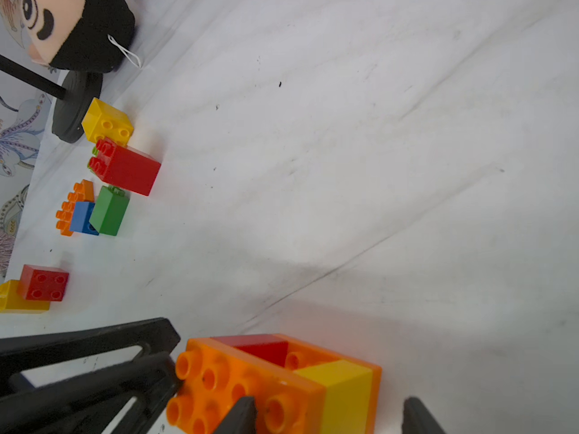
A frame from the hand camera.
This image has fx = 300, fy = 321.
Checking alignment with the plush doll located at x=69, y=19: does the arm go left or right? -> left
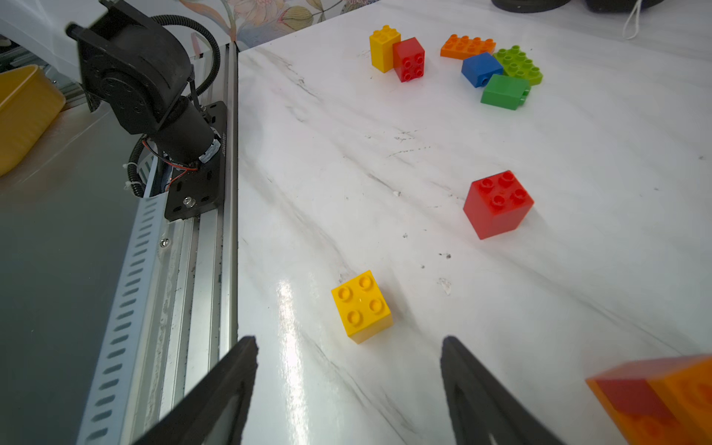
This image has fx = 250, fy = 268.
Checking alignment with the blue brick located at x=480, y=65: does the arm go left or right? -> right
